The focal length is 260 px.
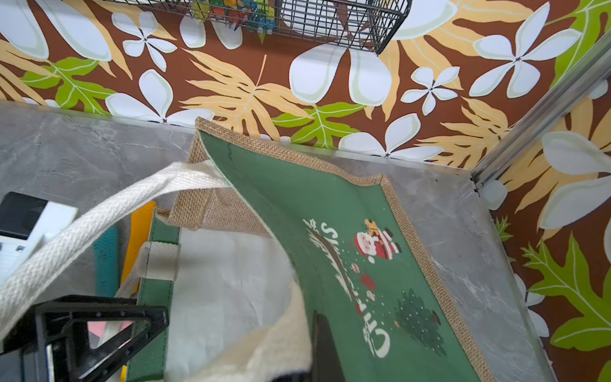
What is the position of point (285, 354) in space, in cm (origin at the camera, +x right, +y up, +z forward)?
(-0.5, -4.0, 7.0)

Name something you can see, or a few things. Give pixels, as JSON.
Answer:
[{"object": "white rope handle", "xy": [44, 271]}]

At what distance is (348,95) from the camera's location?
496 millimetres

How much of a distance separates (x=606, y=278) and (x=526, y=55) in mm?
328

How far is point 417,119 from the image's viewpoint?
1.751 ft

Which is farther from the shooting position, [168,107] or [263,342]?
[168,107]

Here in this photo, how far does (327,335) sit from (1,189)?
1.990 feet

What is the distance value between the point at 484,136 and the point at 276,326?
0.630 meters

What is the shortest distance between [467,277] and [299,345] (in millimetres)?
492

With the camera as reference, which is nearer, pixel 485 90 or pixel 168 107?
pixel 485 90

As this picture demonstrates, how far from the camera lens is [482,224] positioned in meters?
0.533

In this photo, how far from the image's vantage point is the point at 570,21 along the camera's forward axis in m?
0.389

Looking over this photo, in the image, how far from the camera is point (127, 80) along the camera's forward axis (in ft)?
1.614

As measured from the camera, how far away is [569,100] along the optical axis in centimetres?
45.0

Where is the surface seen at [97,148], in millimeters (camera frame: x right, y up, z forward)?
(-395, 76, 484)

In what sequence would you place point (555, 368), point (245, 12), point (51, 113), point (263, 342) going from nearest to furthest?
1. point (263, 342)
2. point (245, 12)
3. point (555, 368)
4. point (51, 113)

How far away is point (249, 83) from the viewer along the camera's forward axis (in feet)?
1.593

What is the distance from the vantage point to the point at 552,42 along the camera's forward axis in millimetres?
411
